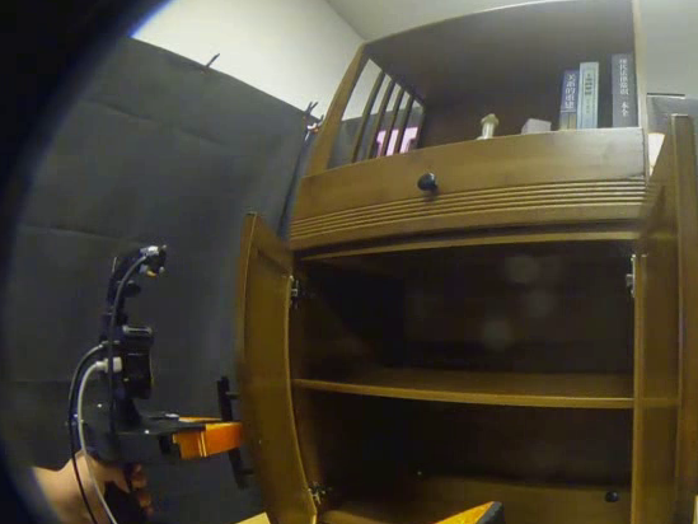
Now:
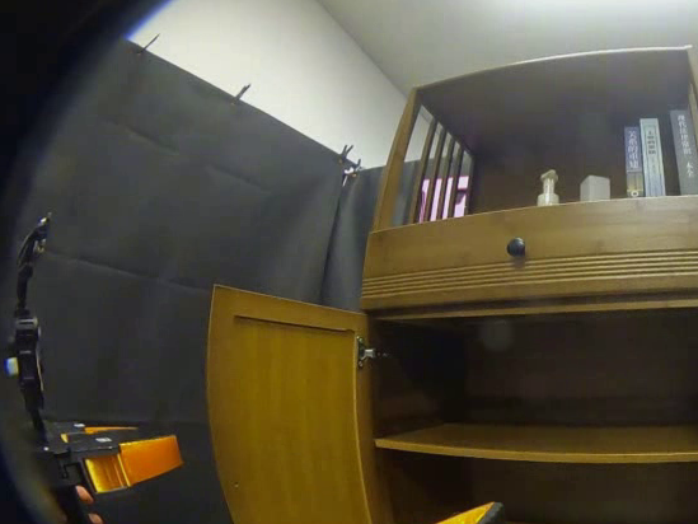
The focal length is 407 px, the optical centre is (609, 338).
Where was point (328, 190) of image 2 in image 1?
[290, 145]
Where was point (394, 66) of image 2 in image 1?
[367, 25]
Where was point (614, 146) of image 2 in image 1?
[555, 90]
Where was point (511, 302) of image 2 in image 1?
[419, 236]
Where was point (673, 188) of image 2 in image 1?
[606, 128]
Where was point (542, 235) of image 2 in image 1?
[454, 170]
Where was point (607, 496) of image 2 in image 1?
[539, 447]
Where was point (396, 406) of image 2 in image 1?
[324, 347]
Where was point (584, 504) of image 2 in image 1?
[517, 454]
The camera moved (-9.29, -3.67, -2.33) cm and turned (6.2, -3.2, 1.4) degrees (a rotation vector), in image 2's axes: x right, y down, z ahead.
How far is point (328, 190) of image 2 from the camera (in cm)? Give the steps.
Same point in image 1: (290, 145)
Lens distortion: too large to triangulate
Depth by eye: about 116.4 cm
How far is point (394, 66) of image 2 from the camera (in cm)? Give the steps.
Same point in image 1: (367, 25)
Lens distortion: too large to triangulate
Depth by eye: about 162.9 cm
